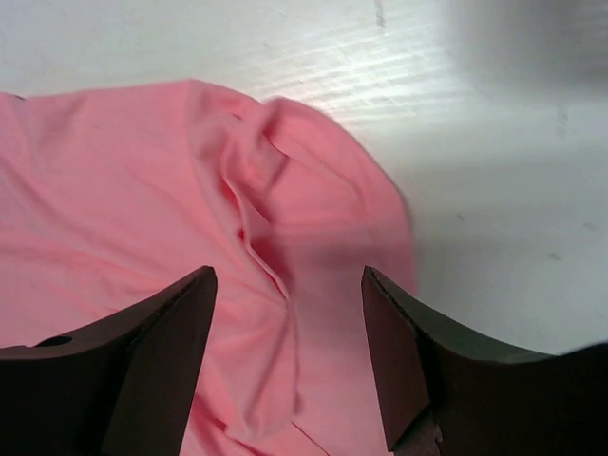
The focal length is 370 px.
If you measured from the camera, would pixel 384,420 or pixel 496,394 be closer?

pixel 496,394

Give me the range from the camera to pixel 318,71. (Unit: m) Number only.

0.196

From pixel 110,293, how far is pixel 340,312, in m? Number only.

0.172

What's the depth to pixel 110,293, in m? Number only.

0.274

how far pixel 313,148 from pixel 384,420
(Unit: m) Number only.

0.140

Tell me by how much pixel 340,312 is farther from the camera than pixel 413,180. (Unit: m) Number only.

0.031

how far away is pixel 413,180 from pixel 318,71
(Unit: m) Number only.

0.077

